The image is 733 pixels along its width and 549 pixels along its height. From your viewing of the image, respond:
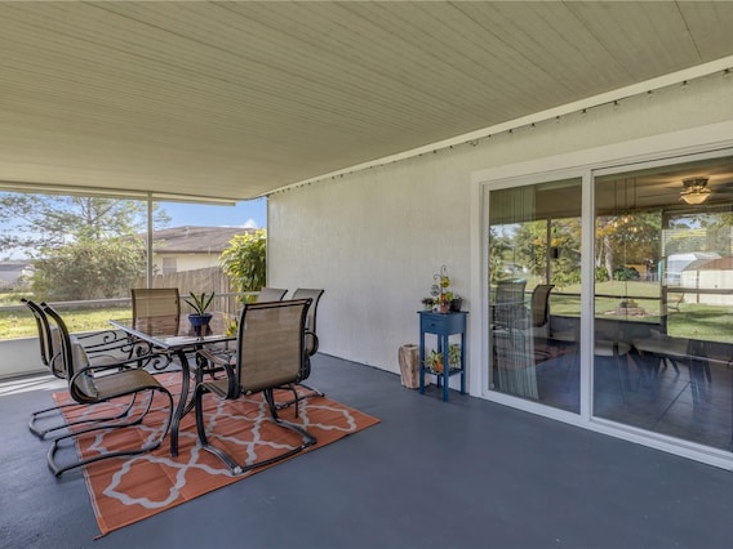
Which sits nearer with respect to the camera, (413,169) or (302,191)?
(413,169)

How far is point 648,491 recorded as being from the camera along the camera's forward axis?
2.29 m

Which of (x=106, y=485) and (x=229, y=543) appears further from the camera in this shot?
(x=106, y=485)

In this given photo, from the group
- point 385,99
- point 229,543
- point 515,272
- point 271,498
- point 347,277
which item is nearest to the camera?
point 229,543

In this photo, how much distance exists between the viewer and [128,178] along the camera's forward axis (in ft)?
17.8

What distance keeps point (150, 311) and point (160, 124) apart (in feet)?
7.35

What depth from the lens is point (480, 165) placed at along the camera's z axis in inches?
152

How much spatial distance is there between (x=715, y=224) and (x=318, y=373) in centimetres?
400

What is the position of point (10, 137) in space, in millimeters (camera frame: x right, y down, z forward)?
(-3217, -1244, 3642)

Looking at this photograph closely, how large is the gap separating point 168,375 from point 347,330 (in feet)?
7.53

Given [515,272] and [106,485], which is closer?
[106,485]

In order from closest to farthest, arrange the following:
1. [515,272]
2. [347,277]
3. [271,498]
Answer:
1. [271,498]
2. [515,272]
3. [347,277]

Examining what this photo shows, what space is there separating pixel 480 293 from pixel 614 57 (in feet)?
7.07

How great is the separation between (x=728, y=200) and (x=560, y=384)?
1.84 meters

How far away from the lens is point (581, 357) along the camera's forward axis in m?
3.18

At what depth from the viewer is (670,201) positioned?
2.81 metres

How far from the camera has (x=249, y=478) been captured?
2505 mm

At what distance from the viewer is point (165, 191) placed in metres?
6.42

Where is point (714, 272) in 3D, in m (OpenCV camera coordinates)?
(2.30, -0.01, 2.61)

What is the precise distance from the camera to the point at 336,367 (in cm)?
513

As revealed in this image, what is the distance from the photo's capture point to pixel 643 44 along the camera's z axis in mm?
2221

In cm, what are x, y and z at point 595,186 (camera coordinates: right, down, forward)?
(180, -70, 312)

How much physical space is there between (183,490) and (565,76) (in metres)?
3.53
